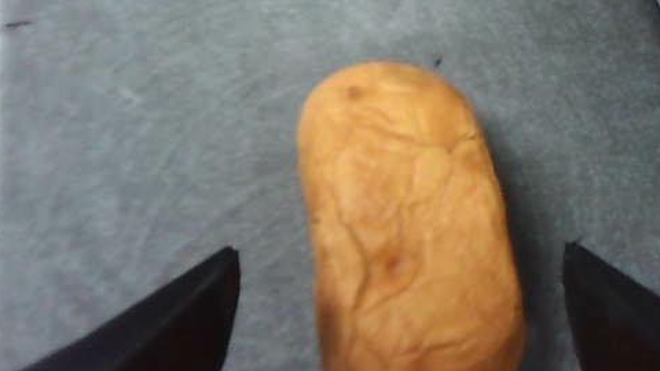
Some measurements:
Aligning the claw with the potato in the gripper's own frame takes 0.1 inches right and 0.3 inches down.
